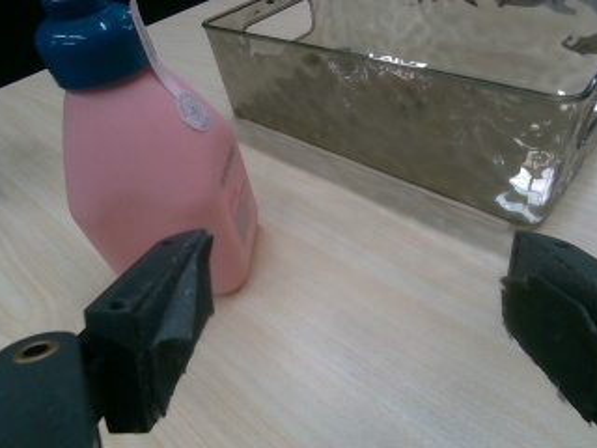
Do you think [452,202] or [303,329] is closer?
[303,329]

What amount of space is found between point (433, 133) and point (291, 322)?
0.398ft

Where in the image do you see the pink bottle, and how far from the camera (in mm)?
[155,183], 162 mm

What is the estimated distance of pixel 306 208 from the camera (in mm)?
254

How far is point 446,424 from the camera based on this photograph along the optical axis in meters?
0.151

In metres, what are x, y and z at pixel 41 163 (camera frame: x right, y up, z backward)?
(-0.216, 0.051, -0.353)

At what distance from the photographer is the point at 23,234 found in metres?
0.286

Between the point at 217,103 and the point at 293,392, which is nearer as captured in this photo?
the point at 293,392

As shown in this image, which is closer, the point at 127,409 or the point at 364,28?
the point at 127,409

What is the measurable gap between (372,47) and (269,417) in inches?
13.52

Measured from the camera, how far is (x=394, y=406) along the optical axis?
0.160 m

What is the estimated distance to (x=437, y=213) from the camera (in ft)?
0.755

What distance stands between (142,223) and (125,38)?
0.070m

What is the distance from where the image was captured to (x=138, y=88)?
0.504 feet

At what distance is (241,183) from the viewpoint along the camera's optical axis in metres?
0.209

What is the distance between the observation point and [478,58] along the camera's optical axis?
32.1 cm

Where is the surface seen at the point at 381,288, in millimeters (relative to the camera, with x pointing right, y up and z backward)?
(42, -32, -201)

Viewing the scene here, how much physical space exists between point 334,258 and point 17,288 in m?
0.190

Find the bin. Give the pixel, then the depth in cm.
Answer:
[428, 120], 20.7 cm
